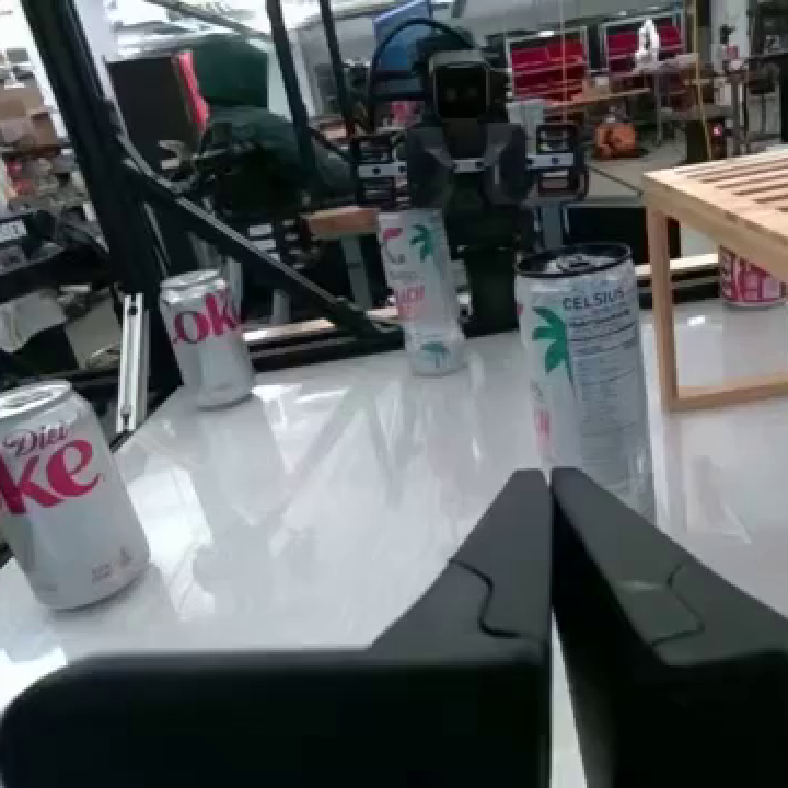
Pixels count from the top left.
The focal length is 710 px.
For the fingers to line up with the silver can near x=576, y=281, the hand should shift 3.3 cm right.
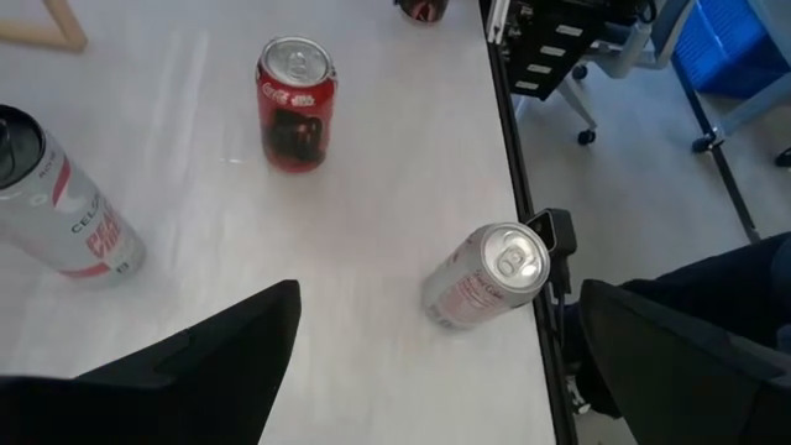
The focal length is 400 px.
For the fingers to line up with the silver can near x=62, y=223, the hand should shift 20.7 cm left.
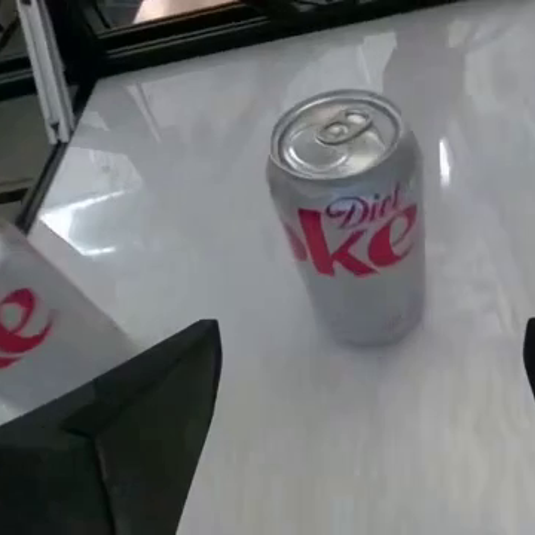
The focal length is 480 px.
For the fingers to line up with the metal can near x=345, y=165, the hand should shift 0.5 cm left.
